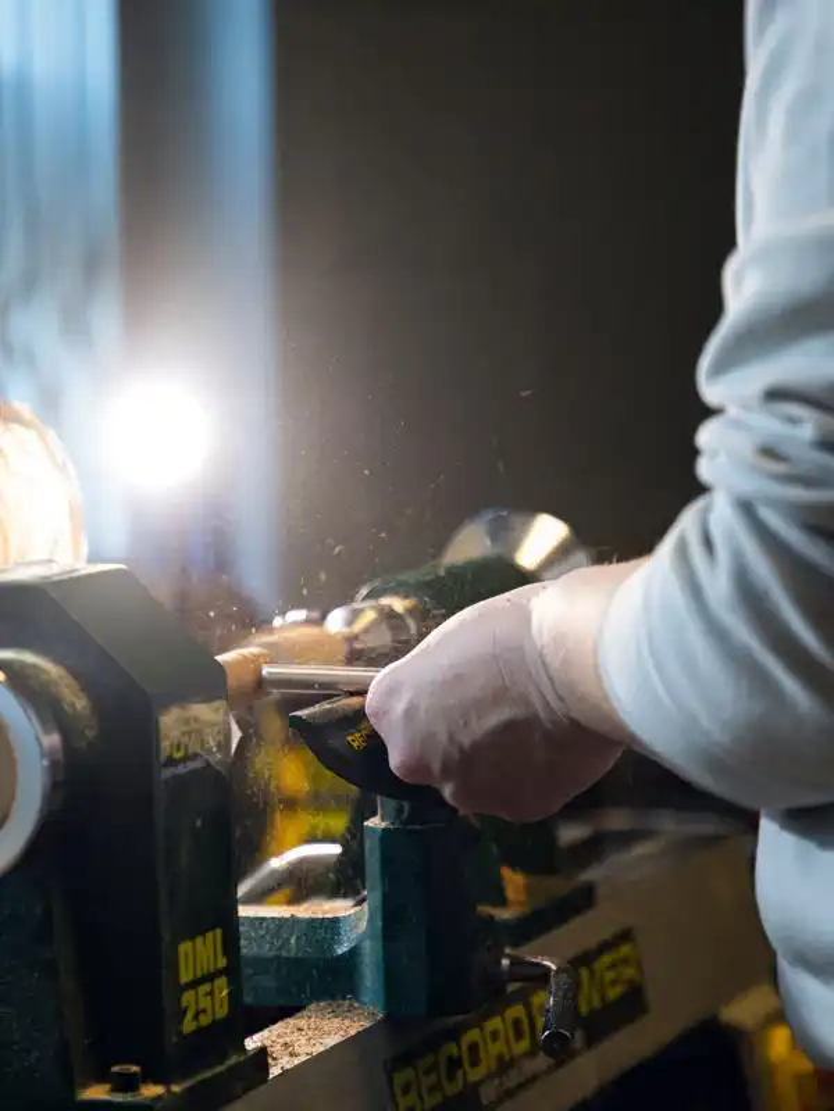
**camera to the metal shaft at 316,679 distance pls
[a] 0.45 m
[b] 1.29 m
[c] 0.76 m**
[b]

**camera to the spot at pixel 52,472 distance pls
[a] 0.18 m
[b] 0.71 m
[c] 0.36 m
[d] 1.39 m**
[d]

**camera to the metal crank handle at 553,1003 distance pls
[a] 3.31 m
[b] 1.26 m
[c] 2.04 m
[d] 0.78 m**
[b]

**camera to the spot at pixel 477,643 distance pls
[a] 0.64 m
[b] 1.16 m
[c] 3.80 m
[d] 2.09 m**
[b]

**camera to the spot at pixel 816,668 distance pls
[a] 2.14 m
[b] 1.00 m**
[b]

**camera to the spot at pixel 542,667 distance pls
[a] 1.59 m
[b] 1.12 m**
[b]

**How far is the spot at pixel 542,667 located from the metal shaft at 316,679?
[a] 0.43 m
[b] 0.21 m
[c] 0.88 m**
[b]

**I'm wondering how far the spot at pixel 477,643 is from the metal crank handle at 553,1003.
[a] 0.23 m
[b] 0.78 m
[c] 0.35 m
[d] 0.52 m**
[a]

